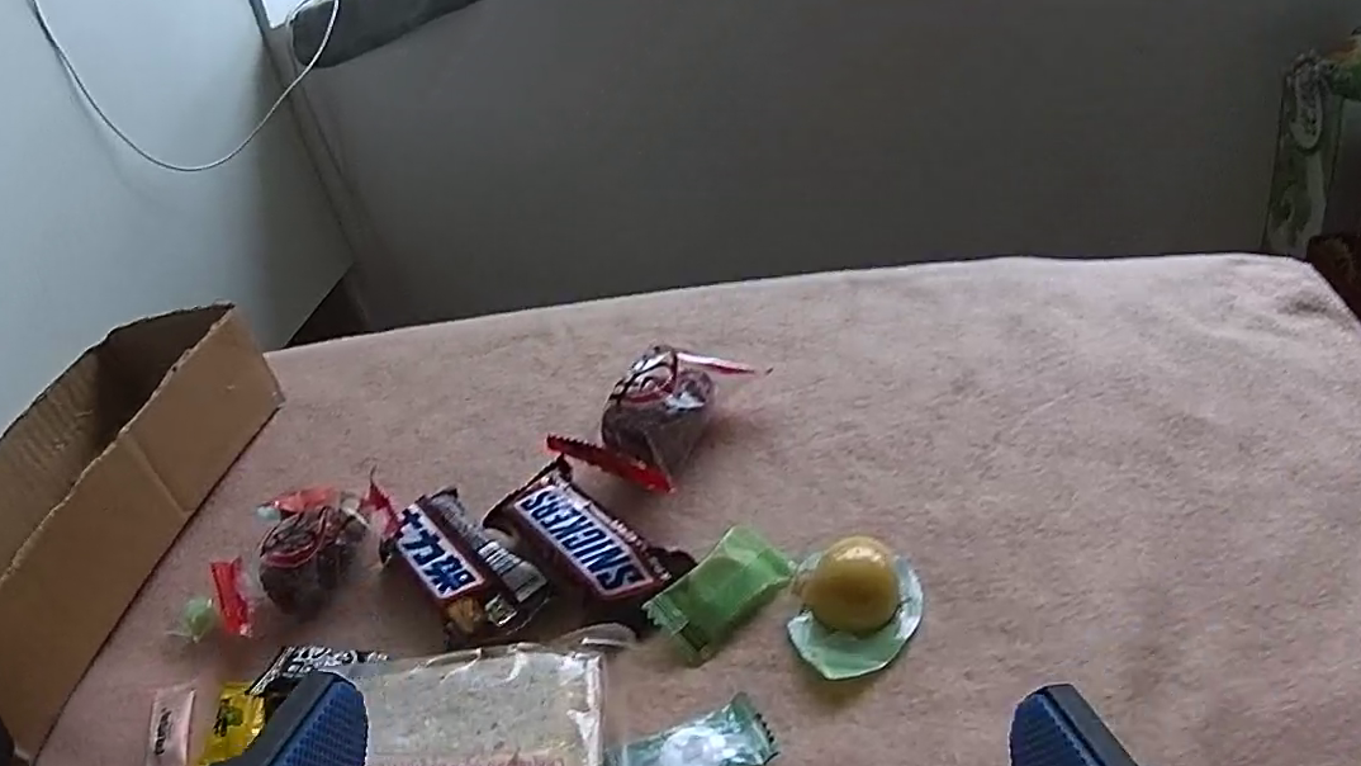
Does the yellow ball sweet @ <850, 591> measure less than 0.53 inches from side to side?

No.

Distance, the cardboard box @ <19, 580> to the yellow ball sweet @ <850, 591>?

Roughly 12.7 inches.

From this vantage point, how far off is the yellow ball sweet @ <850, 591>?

Roughly 8.7 inches.

